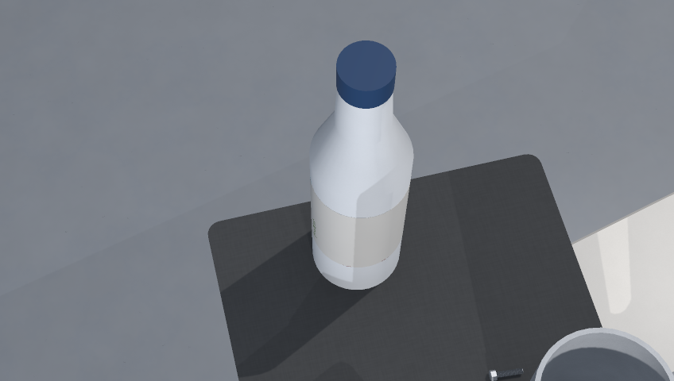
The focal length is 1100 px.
Prompt: Find the distance between the spot at pixel 211,343 and the camera. Tell me briefly.
Response: Roughly 1.352 m.

Prompt: Is it the bottle seen at 360,173 or the bolt seen at 504,373 that's farther from the camera? Tell me briefly.
Response: It would be the bolt.

Prompt: If I drew a straight line from the bolt seen at 504,373 to the spot at pixel 365,280, how long would it be? Tell me briefly.
Response: Straight line: 0.108 m.

Prompt: Any idea how far the spot at pixel 641,376 is from the spot at pixel 373,241? Tell me briefly.
Response: Approximately 0.176 m.

Prompt: Work out how far the spot at pixel 521,263 is from the camera's viewpoint. Tell me briefly.
Response: That's 0.748 m.

